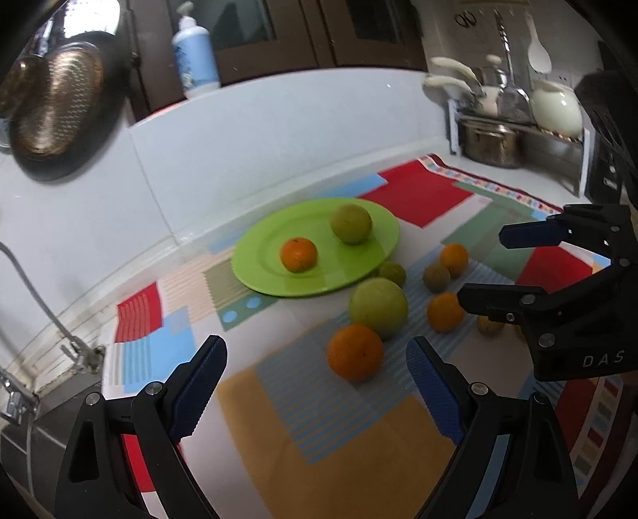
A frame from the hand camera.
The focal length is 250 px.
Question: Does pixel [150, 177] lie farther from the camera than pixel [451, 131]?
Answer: no

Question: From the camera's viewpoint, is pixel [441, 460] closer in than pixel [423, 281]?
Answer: yes

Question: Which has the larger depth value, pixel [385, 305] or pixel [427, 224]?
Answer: pixel [427, 224]

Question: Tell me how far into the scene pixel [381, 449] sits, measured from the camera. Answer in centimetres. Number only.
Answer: 12.4

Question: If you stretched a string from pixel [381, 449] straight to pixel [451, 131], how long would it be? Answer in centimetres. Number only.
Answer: 71.7

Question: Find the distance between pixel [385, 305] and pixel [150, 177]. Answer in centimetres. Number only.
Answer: 34.7

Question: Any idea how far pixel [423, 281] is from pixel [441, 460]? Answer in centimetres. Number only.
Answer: 16.0

